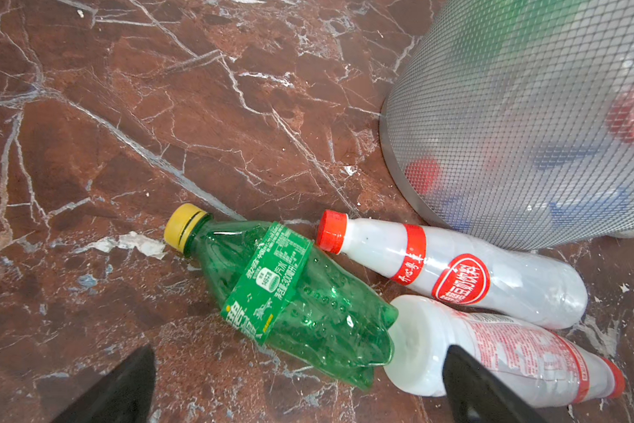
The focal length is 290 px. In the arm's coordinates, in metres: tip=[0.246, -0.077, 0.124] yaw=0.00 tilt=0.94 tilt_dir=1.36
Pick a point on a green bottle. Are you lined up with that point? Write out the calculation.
Green bottle: at (286, 295)
Spot straight below the gripper: (246, 358)
Gap right in the image: about 0.017 m
Gap up in the image: about 0.032 m
Image right, in the arm's axes = (cos(yaw), sin(yaw)) = (cos(0.00), sin(0.00)) = (1.000, 0.000)
Image up, in the arm's axes = (-sin(yaw), cos(yaw)) = (0.000, 1.000)
Move = gap right * image right + gap up * image up = 0.017 * (1.000, 0.000) + 0.032 * (0.000, 1.000) = (0.017, 0.032) m
Target = tip + move = (0.246, -0.077) + (0.017, 0.032) = (0.263, -0.045) m
Length of the move = sqrt(0.017^2 + 0.032^2) = 0.036 m
Lined up (within 0.02 m)? 0.036 >= 0.02, so no
